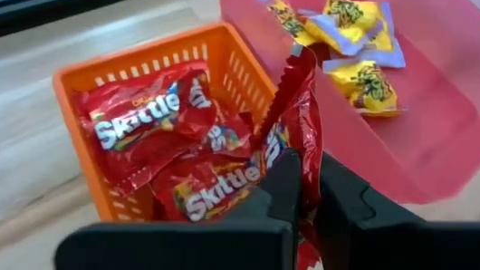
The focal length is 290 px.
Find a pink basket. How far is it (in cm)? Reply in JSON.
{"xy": [472, 82], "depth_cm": 29.2}
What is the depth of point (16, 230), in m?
0.172
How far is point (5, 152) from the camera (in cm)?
19.0
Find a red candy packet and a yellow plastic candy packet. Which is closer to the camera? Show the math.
Red candy packet: at (148, 119), depth ≈ 16.2 cm
Yellow plastic candy packet: at (360, 79), depth ≈ 23.6 cm
Compare the depths: 16.2 < 23.6
Closer: red candy packet
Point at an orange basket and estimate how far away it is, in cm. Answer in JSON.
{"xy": [241, 84], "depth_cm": 21.3}
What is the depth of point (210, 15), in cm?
28.4
